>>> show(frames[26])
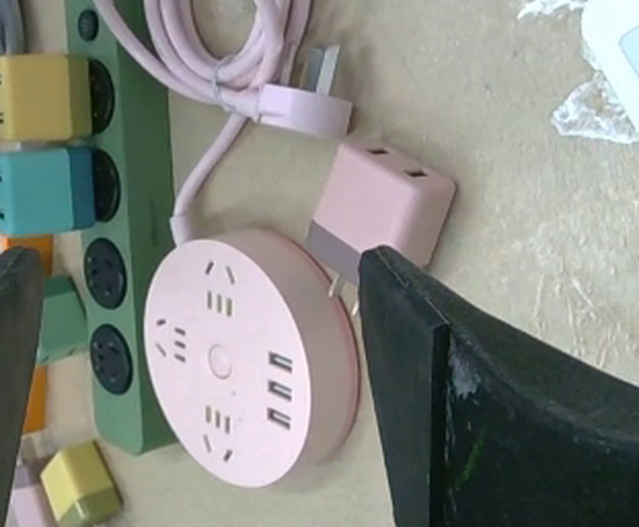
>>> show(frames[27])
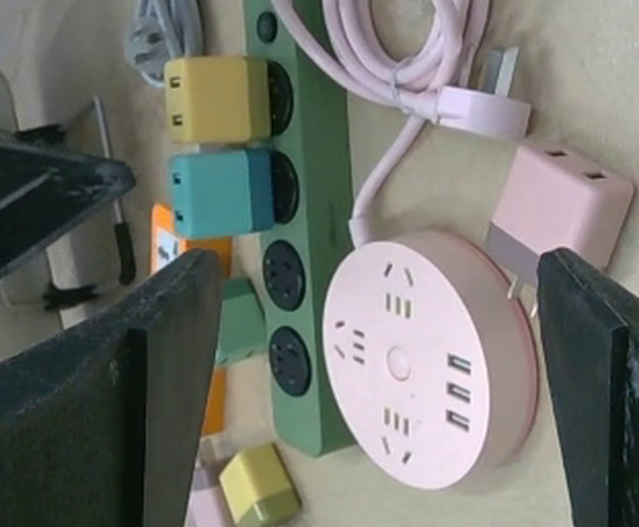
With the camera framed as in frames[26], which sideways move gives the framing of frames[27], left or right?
left
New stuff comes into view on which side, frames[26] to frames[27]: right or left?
left
